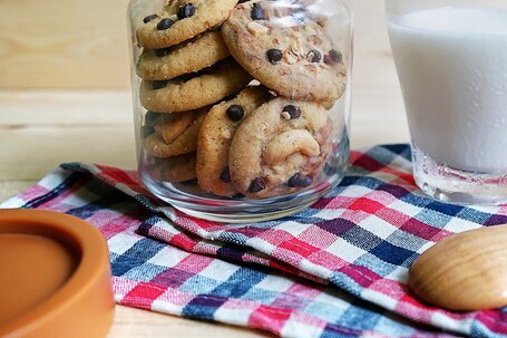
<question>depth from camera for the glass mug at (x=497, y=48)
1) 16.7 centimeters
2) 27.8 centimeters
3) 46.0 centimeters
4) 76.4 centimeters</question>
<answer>3) 46.0 centimeters</answer>
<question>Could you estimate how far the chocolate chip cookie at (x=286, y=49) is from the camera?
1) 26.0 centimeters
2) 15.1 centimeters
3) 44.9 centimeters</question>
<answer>3) 44.9 centimeters</answer>
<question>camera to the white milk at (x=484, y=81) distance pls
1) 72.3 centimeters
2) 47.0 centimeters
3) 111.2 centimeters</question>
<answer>2) 47.0 centimeters</answer>
